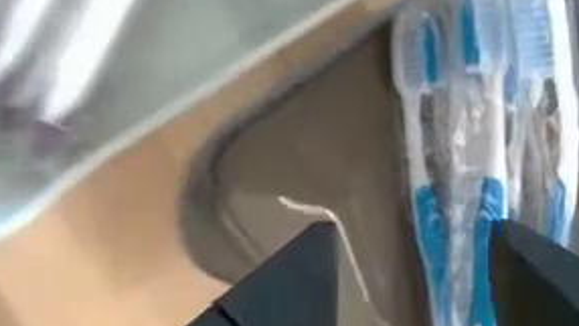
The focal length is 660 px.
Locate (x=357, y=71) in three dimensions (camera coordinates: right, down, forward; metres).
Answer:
(0.026, -0.034, 0.244)

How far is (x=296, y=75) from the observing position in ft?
0.789

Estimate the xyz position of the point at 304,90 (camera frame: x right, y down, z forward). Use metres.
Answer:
(0.006, -0.027, 0.242)

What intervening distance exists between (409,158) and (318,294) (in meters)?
0.167

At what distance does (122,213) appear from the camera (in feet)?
0.777

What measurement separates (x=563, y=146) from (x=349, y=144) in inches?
3.22

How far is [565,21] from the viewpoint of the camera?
17.6cm

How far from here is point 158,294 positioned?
0.242 meters

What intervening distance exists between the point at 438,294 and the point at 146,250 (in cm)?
10.5

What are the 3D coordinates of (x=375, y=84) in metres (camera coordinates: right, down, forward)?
(0.033, -0.030, 0.246)

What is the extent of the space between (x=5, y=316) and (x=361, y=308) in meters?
0.124

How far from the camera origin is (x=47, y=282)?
235 millimetres

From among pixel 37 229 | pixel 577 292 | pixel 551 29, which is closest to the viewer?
pixel 577 292

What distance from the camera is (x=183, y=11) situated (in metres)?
0.230

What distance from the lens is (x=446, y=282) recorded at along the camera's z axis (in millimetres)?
233

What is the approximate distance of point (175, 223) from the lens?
0.241 m

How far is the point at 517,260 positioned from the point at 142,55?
0.557ft

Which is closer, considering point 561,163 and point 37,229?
point 561,163

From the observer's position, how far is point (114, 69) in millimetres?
229

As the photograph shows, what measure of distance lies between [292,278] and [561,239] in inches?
5.73

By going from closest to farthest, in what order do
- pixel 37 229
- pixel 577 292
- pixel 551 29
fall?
pixel 577 292, pixel 551 29, pixel 37 229

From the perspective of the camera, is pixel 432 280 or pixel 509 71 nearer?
pixel 509 71

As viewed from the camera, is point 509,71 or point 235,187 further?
point 235,187
